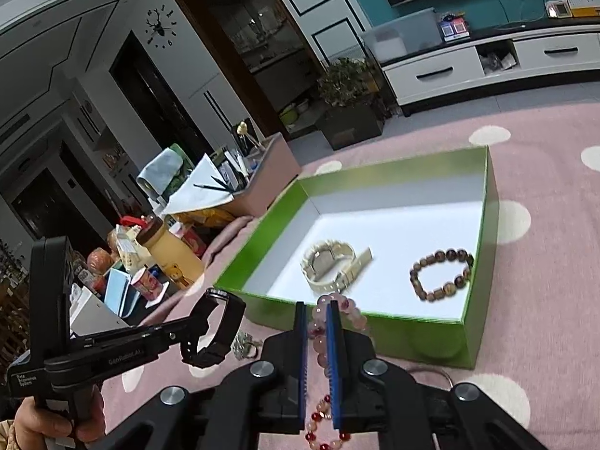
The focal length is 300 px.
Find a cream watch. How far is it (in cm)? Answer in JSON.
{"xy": [321, 257], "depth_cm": 34.7}
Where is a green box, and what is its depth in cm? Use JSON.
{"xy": [375, 190], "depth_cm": 38.2}
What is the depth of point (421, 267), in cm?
28.9
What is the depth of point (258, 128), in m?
2.772
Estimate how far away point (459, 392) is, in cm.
6.3
